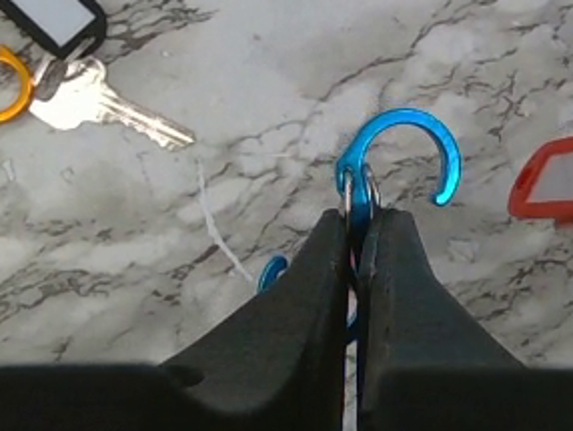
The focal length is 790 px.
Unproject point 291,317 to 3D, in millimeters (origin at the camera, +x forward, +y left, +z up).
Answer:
(94, -1, -12)

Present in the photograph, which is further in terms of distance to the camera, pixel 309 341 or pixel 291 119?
pixel 291 119

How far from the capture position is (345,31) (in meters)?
0.264

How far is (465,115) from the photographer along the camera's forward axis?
268 mm

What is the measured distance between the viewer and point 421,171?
0.874 feet

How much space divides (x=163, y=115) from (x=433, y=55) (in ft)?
0.307

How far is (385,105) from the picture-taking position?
0.871 ft

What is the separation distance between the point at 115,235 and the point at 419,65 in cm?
11.5

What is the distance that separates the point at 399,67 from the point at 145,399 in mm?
243

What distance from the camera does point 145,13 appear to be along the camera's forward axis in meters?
0.258

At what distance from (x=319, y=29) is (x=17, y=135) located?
10.1 cm

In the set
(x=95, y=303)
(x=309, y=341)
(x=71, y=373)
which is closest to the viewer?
(x=71, y=373)

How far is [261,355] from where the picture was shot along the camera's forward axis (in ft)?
0.269

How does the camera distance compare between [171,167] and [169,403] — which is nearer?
[169,403]

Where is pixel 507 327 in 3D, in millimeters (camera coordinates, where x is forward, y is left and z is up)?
(269, -76, -39)

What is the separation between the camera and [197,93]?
0.259 m

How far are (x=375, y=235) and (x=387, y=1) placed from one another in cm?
16.2

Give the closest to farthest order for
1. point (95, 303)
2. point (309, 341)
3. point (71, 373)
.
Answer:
point (71, 373) < point (309, 341) < point (95, 303)

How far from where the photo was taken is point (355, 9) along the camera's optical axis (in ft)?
0.870

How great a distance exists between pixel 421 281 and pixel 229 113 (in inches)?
6.55

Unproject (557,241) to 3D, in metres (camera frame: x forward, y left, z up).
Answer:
(0.271, -0.096, -0.010)

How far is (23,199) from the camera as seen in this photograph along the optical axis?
0.254 meters

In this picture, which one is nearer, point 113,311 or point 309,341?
point 309,341
